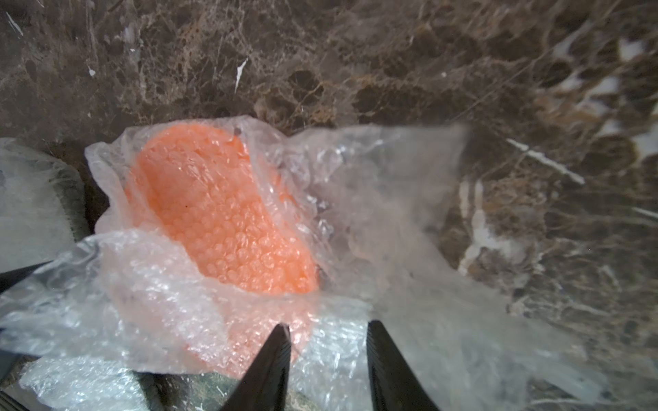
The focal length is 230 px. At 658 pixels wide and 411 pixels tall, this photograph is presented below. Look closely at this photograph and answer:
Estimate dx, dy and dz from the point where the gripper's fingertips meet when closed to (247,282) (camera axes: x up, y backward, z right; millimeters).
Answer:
(9, -35, -46)

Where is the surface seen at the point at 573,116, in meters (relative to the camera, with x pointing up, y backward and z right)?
(0.030, -0.084, 0.090)

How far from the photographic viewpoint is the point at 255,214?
0.400ft

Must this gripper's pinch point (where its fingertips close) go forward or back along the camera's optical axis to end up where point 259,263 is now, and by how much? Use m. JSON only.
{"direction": "forward", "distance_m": 0.031}

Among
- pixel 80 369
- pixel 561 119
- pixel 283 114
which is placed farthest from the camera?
pixel 80 369

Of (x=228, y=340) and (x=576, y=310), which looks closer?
(x=576, y=310)

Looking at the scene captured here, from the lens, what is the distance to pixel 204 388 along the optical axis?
0.20m

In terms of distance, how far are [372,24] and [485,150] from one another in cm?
7.0

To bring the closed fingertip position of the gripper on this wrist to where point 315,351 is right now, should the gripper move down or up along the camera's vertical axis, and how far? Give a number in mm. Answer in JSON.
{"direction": "down", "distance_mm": 31}

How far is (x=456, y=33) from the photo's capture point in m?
0.09

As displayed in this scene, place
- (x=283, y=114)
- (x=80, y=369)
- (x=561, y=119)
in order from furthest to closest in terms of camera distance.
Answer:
(x=80, y=369)
(x=283, y=114)
(x=561, y=119)

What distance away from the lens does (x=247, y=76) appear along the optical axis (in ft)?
0.42

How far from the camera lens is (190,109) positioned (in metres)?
0.15

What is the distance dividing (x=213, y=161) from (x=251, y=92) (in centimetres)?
4.1

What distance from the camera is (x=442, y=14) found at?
92mm

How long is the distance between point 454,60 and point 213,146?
117mm

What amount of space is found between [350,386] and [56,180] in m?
0.26

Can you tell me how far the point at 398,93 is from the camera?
103mm

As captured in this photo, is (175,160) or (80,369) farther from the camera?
(80,369)

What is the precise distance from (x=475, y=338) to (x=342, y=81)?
0.13m

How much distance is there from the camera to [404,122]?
10.4cm

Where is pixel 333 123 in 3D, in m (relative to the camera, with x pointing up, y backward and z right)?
(0.038, -0.116, 0.003)

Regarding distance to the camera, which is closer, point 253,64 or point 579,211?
point 579,211

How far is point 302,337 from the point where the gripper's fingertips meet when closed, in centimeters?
4.5

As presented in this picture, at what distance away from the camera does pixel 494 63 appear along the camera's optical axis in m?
0.09

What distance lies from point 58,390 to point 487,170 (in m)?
0.37

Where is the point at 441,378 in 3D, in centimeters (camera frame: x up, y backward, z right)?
(-8.7, -12.2, 6.1)
